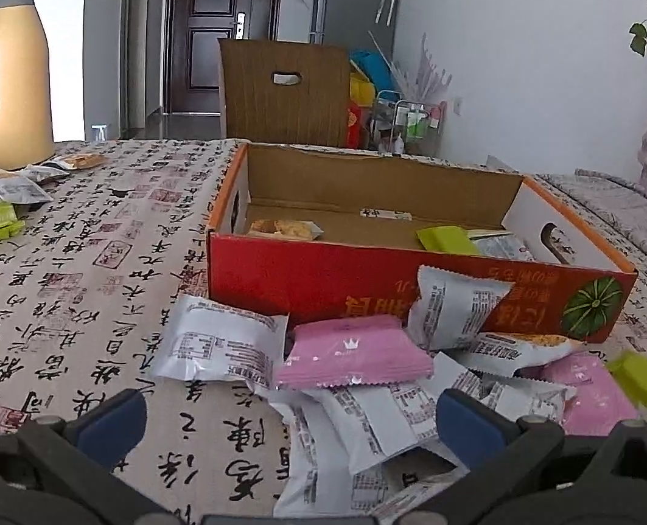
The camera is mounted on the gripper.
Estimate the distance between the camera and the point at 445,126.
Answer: Looks like 209.7 cm.
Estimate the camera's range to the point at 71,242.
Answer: Around 37.3 cm.
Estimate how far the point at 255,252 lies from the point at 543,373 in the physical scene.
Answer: That's roughly 19.7 cm.
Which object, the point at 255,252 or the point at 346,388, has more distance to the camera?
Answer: The point at 255,252 is further away.
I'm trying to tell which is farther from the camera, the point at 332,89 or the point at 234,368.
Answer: Farther: the point at 332,89
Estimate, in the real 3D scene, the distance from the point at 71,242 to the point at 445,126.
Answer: Just about 201.9 cm.
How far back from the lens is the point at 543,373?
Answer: The camera is 26.1 cm from the point at 543,373.
